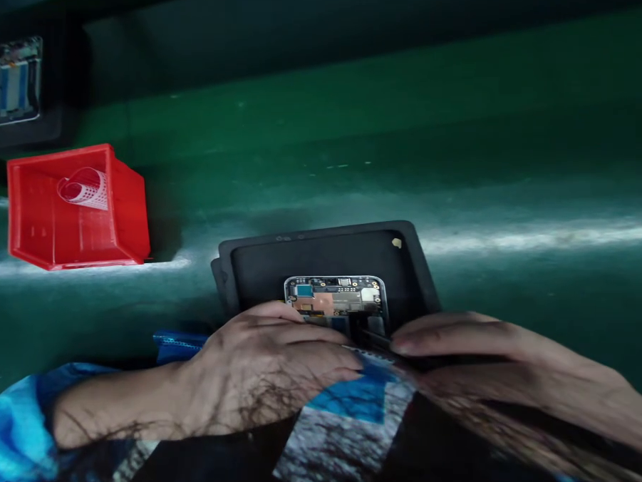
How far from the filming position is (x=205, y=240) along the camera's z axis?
0.215 meters

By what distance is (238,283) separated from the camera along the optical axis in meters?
0.193

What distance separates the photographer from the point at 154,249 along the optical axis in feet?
0.660

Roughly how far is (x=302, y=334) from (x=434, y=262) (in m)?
0.161

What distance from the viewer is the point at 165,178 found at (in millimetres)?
213

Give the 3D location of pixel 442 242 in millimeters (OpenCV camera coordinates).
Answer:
(101, 1, 267)

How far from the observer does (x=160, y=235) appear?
0.669 feet

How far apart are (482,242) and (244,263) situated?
21.5 cm

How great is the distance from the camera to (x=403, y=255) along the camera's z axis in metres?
0.224

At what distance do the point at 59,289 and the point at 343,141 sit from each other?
386 mm

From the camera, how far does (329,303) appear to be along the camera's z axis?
7.94 inches

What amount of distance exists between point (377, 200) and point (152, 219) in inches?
9.30

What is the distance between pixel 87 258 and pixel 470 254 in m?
0.387

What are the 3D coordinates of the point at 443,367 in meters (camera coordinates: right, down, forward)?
(0.057, 0.086, 0.152)

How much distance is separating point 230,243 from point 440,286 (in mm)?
196

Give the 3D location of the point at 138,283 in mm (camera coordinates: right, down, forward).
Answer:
(-190, 65, 194)

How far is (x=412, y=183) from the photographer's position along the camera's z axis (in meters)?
0.265

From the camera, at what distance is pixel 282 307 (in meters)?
0.181
